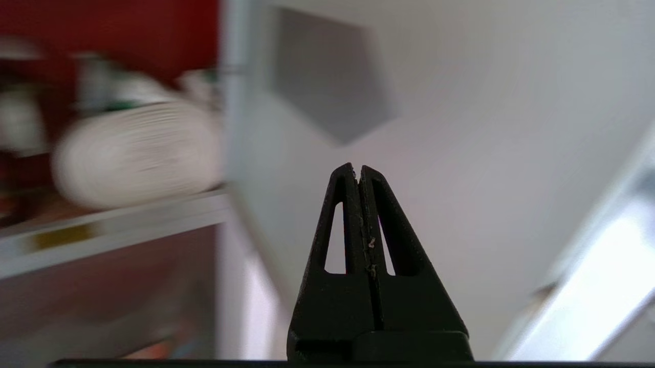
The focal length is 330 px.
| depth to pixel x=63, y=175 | 53.5 centimetres |
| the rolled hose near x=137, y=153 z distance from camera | 58.9 centimetres |
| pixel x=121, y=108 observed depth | 55.6 centimetres |
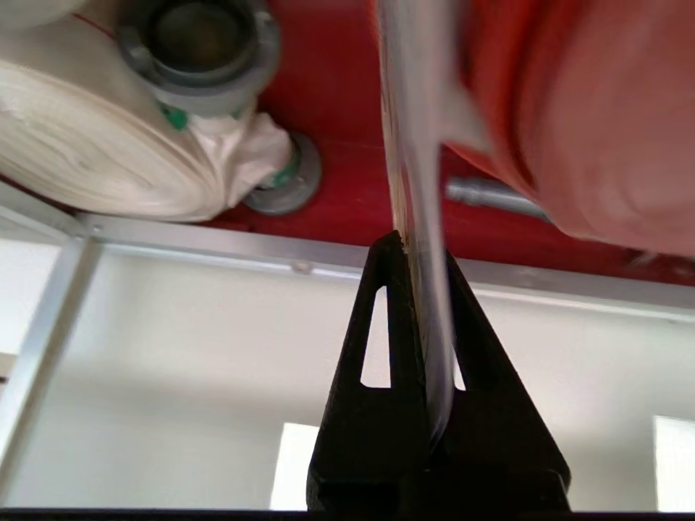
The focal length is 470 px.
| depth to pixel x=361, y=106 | 51.7 centimetres |
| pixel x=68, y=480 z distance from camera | 46.5 centimetres |
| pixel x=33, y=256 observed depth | 60.4 centimetres |
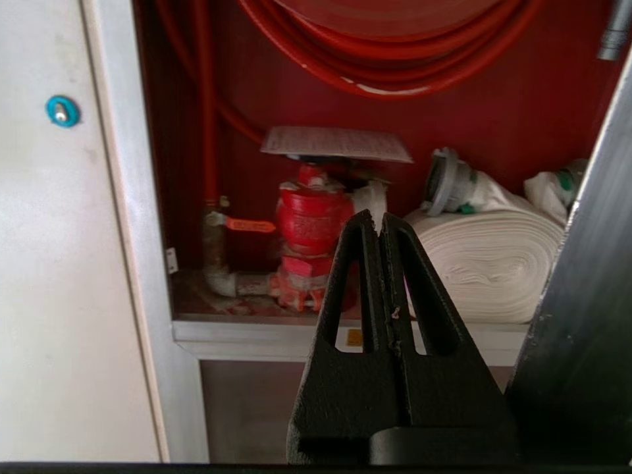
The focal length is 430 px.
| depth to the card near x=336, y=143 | 54.6 centimetres |
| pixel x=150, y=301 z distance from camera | 58.9 centimetres |
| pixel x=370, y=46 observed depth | 49.2 centimetres |
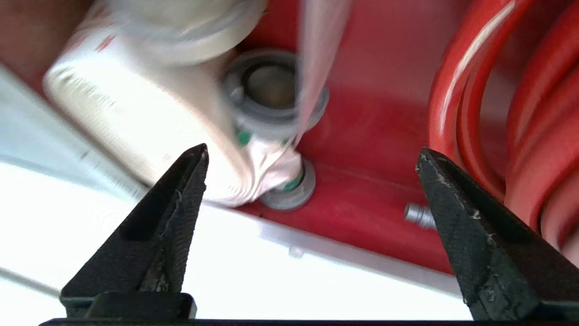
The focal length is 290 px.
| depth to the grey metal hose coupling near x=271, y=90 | 30.4 centimetres |
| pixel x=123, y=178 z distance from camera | 41.7 centimetres |
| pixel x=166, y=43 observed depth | 19.5 centimetres |
